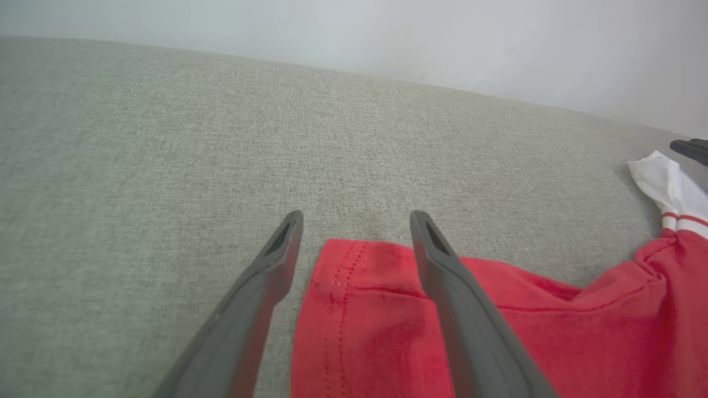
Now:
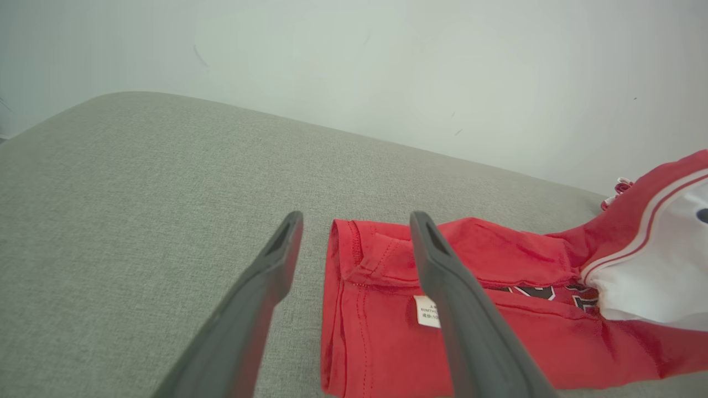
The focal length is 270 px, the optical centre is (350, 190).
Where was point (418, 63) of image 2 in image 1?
out of view
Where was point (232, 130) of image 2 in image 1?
[96, 125]
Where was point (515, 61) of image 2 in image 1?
out of view
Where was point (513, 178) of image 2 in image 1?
[624, 137]
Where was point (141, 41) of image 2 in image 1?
out of view
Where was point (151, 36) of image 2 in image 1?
out of view
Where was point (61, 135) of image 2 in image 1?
out of view
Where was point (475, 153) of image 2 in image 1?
[533, 79]
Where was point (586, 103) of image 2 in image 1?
out of view
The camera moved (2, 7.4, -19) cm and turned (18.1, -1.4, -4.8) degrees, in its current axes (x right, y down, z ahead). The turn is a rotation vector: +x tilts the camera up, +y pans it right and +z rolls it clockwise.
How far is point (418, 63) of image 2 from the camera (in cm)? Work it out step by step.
In image 1: out of view, so can't triangulate
Depth: about 52.9 cm
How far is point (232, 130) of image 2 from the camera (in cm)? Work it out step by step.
In image 1: (96, 125)
Lens distortion: too large to triangulate
Depth: about 33.4 cm
